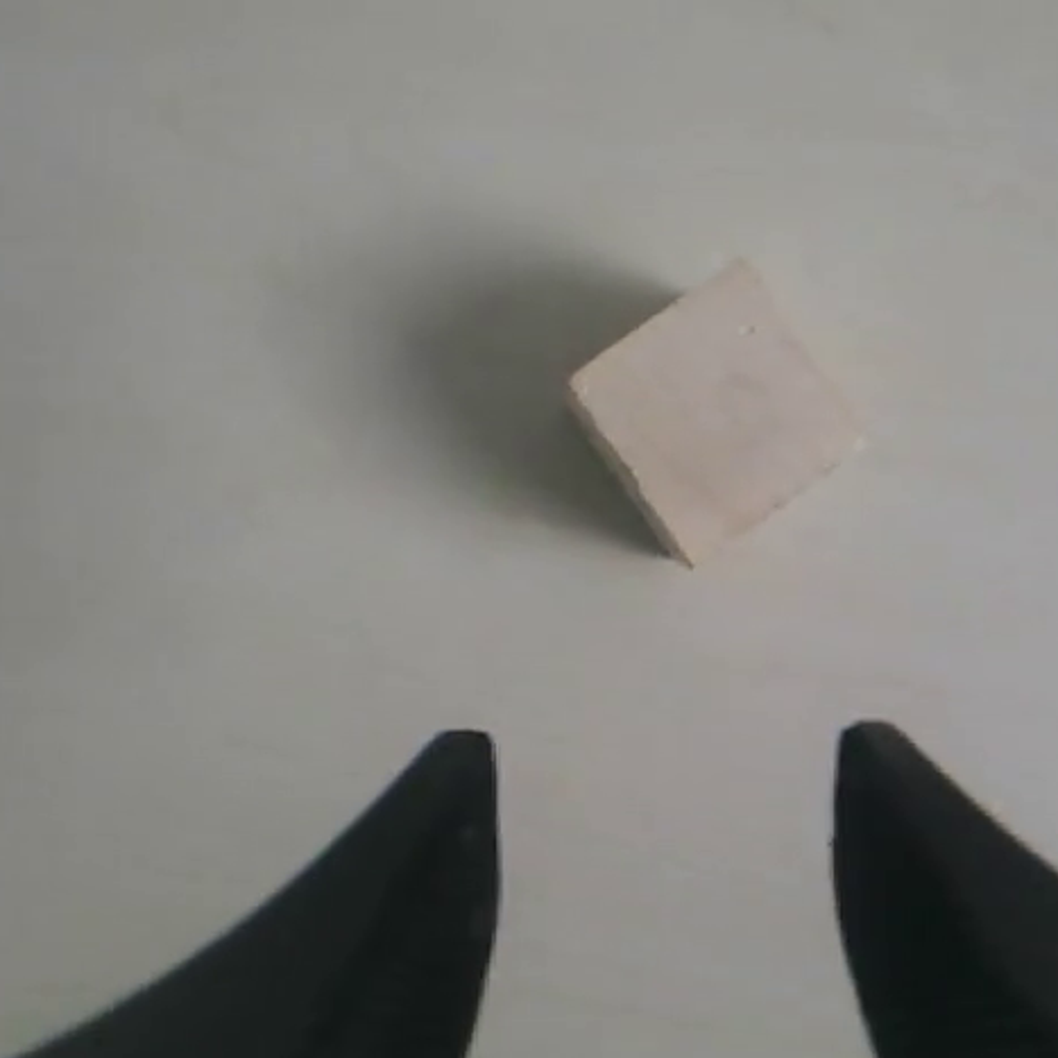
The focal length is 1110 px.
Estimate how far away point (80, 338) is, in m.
0.230
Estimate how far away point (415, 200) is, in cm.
23.6
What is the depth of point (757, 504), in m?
0.198
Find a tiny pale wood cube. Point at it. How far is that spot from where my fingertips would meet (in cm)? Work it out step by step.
Where the fingertips would meet: pixel (666, 815), depth ≈ 12.0 cm
Tiny pale wood cube: pixel (710, 408), depth ≈ 19.8 cm
Forward = object depth - fingertip depth = 19.8 - 12.0 = 7.8 cm
Right of the fingertips ≈ 0.9 cm
Down from the fingertips ≈ -5.0 cm
Distance = √(forward² + right² + down²) = √(7.8² + 0.9² + (-5.0)²) = 9.3 cm
